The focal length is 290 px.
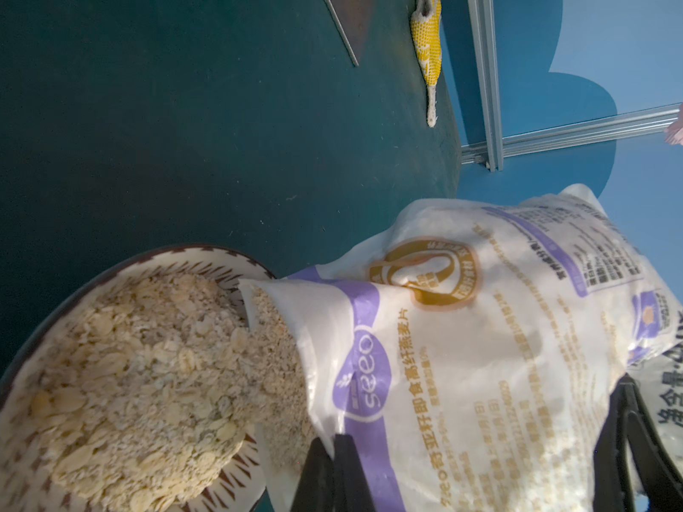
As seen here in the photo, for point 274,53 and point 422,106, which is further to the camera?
point 422,106

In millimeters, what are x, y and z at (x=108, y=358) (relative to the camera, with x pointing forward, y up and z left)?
(95, -33, 80)

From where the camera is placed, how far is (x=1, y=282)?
9.6cm

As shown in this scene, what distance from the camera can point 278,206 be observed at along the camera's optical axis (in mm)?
207

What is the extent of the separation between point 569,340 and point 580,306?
14 mm

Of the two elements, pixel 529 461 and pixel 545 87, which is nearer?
pixel 529 461

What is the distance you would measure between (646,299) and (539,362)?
63 mm

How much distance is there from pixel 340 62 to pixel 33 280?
0.871 ft

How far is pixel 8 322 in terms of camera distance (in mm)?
97

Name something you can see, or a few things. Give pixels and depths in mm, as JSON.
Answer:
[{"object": "bowl", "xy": [196, 257], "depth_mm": 102}, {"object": "bag", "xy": [484, 331], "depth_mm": 98}]

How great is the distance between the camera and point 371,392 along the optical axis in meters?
0.09

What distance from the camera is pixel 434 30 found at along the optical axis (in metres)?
0.42

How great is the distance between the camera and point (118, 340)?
97 mm

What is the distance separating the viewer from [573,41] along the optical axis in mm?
530

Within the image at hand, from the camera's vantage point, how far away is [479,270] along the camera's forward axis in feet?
0.35

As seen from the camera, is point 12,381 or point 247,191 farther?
point 247,191

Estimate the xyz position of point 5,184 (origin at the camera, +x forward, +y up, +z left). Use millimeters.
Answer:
(98, 23, 116)

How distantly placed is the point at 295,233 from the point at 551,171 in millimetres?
707
